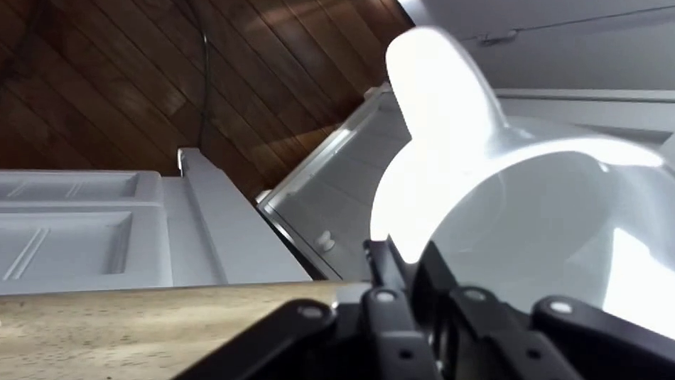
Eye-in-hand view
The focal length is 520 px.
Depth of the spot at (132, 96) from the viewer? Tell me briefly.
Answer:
About 107.2 cm from the camera.
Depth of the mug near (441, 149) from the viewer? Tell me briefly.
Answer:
About 17.4 cm from the camera.
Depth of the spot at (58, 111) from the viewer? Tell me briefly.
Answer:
About 102.8 cm from the camera.
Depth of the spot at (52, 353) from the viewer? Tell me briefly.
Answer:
About 22.1 cm from the camera.
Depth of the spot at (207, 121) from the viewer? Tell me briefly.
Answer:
About 113.7 cm from the camera.
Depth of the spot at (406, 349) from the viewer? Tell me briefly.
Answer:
About 9.8 cm from the camera.
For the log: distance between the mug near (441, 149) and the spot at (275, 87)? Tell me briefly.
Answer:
Roughly 104.0 cm in a straight line.
